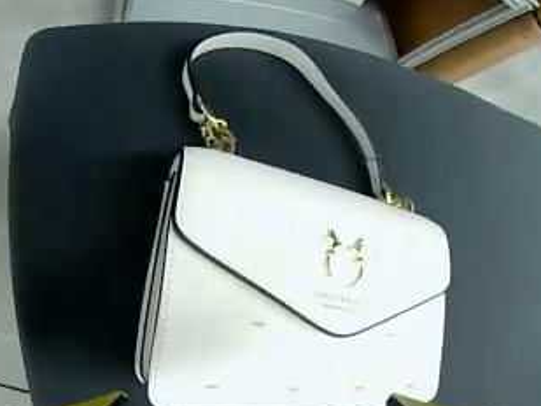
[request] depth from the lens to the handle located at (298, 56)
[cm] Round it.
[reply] 27
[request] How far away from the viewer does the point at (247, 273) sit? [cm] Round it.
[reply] 17
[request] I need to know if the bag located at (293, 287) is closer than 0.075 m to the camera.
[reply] No
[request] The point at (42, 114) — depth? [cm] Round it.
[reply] 20
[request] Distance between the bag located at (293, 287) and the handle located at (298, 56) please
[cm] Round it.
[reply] 18
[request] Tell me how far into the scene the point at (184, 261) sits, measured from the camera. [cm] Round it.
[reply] 16
